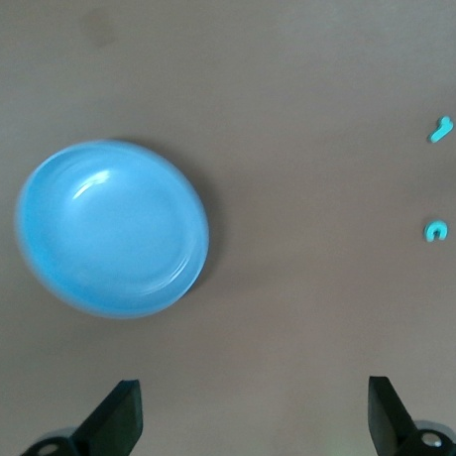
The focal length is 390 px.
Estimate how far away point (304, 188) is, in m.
0.428
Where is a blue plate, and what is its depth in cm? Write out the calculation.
Pixel: (112, 223)
Edges: (45, 161), (181, 297)
Span in pixels = √((181 - 45)² + (297 - 161)²) = 192 px
True span ≈ 19.8 cm
Depth = focal length × true span / span in pixels = 390 × 19.8 / 192 = 40.2 cm
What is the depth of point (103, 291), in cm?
44.8
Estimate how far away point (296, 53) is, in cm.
37.8
